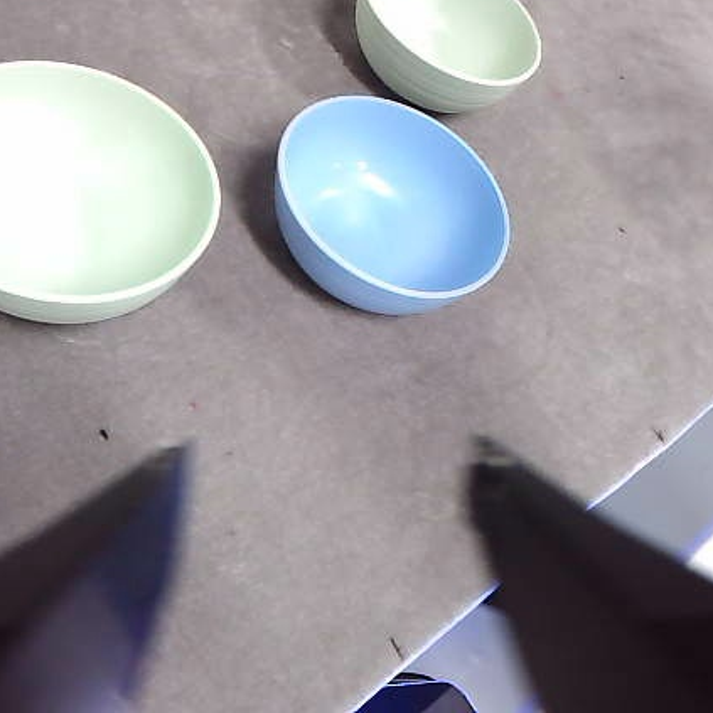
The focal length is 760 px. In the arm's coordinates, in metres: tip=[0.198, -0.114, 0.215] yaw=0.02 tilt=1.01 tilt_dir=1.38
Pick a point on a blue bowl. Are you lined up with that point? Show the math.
Blue bowl: pixel (390, 206)
Spot straight below the gripper: (152, 682)
Offset right in the picture ~ 0.109 m
Offset up in the picture ~ 0.274 m
Picture right, in the arm's axes = (cos(yaw), sin(yaw)) = (cos(0.02), sin(0.02)) = (1.000, 0.020)
Picture up, in the arm's axes = (-sin(yaw), cos(yaw)) = (-0.020, 1.000)
Move = offset right * picture right + offset up * picture up = 0.109 * (1.000, 0.020) + 0.274 * (-0.020, 1.000) = (0.104, 0.276) m
Goal = tip + move = (0.198, -0.114) + (0.104, 0.276) = (0.302, 0.162) m
Length of the move = sqrt(0.104**2 + 0.276**2) = 0.295 m
Lined up (within 0.02 m)? 0.295 >= 0.02, so no
